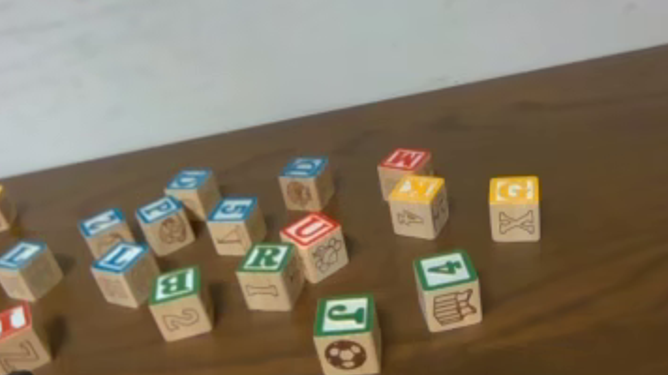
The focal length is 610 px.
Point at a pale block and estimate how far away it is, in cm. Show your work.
Location: (269, 274)
Edges: (237, 277), (303, 277)
Apparent span = 303 - 237 = 66 px
Physical span: about 4.1 cm
Distance from the camera = focal length * physical span / apparent span = 610 * 4.1 / 66 = 37.9 cm
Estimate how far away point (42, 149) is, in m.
0.632
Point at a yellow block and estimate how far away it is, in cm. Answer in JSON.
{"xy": [511, 190], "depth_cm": 38.5}
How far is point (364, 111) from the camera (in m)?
0.611
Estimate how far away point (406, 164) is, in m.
0.439
